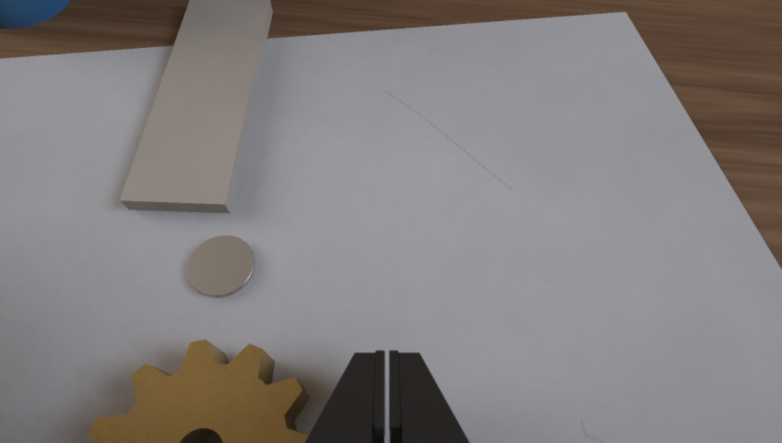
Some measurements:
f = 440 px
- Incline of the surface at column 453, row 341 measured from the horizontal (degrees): 0
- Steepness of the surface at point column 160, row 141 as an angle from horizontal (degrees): 0
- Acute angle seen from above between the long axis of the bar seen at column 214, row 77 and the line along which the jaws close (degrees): 89
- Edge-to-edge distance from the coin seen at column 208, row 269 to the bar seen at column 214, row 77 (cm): 0.9
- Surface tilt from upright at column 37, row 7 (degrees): 0
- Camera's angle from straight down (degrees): 28
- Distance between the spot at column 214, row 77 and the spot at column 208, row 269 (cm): 8.0
